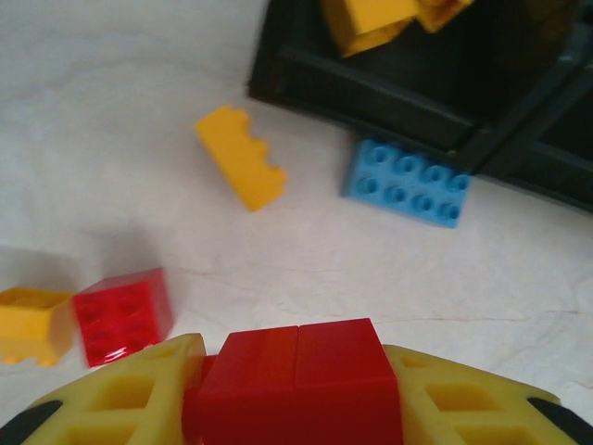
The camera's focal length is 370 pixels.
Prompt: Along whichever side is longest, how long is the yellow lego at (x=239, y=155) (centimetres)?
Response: Approximately 4.7cm.

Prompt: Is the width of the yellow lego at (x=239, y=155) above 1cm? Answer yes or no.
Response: Yes.

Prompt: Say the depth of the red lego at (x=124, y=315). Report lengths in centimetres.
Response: Approximately 15.4cm.

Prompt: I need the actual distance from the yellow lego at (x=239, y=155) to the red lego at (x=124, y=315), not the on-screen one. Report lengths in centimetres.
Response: Approximately 8.5cm.

